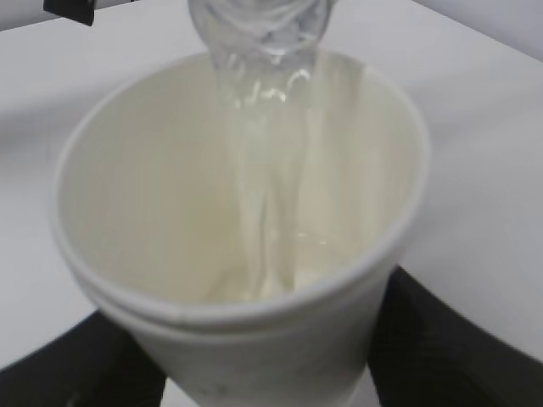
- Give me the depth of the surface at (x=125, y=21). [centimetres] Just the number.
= 53.5
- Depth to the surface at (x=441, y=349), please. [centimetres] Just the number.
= 7.1
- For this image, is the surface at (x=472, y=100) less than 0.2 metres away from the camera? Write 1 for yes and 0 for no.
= 0
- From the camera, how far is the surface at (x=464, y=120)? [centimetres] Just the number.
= 32.4
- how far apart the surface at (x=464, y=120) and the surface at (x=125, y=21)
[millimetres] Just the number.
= 429
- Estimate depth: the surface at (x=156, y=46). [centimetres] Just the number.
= 47.2
